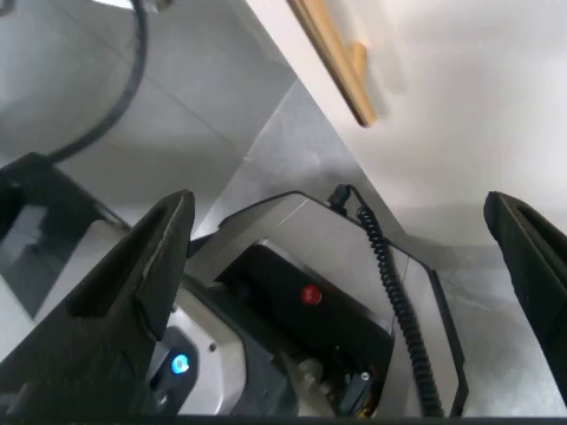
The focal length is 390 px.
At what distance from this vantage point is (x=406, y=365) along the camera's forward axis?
59.7 cm

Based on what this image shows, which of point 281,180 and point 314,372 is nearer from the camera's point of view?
point 314,372

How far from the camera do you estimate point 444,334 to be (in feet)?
2.02

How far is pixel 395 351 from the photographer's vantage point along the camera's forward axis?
615 millimetres

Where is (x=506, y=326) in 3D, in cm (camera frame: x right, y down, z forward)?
(36.7, 18.8, 60.7)

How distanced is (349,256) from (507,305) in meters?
0.27

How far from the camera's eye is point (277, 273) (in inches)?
27.71

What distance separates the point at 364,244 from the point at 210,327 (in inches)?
12.40

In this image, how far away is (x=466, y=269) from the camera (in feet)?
2.14

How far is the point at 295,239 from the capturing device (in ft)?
2.44

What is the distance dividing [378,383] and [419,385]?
0.07m

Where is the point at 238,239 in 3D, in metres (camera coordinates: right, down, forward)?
(-0.089, 0.054, 0.789)

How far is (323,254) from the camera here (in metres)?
0.71

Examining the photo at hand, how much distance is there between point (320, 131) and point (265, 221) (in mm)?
263

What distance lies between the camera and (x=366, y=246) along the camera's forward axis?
69.0 centimetres

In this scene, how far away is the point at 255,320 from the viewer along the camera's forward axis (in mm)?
585

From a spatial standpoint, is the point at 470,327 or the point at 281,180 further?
the point at 281,180

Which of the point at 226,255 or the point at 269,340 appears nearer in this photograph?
the point at 269,340

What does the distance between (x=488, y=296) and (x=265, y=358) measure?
392mm

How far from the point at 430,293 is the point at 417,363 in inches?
4.86

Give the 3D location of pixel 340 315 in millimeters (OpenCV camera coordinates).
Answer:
(98, 174, 644)
